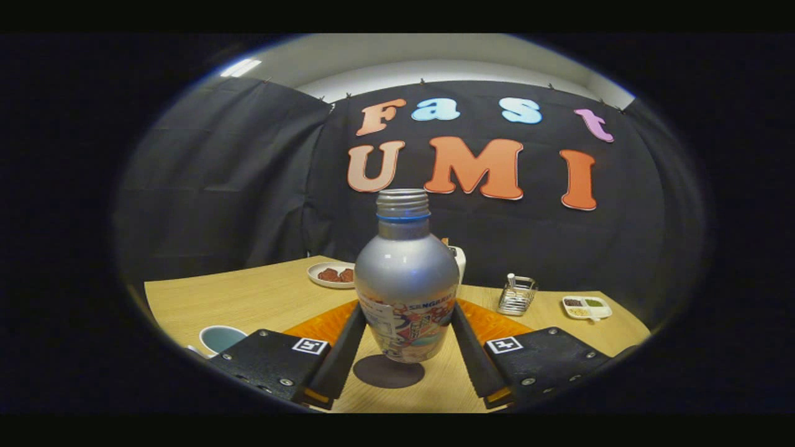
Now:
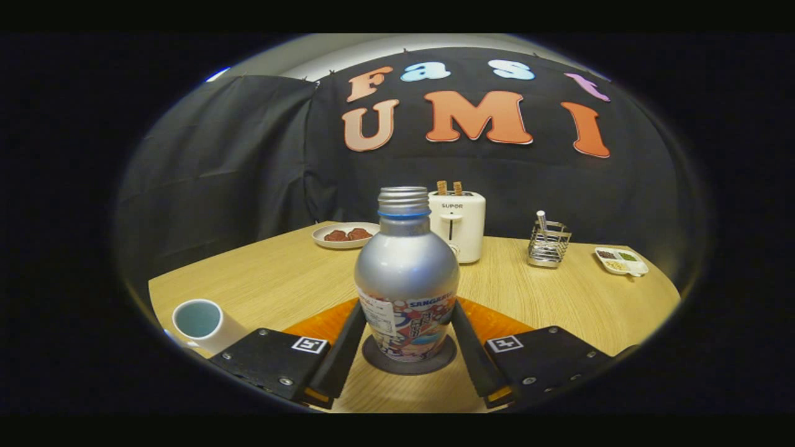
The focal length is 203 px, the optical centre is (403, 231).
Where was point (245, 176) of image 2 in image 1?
[248, 197]
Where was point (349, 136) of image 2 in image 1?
[353, 174]
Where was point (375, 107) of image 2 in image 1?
[382, 146]
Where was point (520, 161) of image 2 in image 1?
[507, 216]
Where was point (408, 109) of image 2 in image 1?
[412, 153]
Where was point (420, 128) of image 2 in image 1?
[419, 176]
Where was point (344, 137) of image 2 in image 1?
[347, 174]
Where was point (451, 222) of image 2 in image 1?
hidden
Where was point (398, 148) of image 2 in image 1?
hidden
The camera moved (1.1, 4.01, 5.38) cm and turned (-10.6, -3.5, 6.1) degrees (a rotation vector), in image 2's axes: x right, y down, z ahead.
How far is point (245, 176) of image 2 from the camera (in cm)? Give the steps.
In image 1: (248, 197)
Lens distortion: too large to triangulate
Depth ≈ 60.2 cm
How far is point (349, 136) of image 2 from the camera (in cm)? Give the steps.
In image 1: (353, 174)
Lens distortion: too large to triangulate
Depth ≈ 75.6 cm
